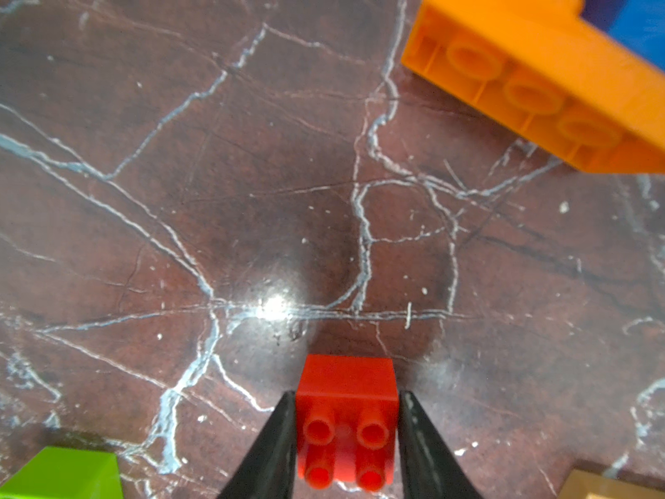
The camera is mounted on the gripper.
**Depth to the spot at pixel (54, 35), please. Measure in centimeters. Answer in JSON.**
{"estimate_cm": 8.7}

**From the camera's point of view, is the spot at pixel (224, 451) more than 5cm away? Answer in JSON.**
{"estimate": true}

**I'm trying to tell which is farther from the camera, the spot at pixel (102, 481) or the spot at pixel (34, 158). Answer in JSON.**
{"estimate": "spot at pixel (102, 481)"}

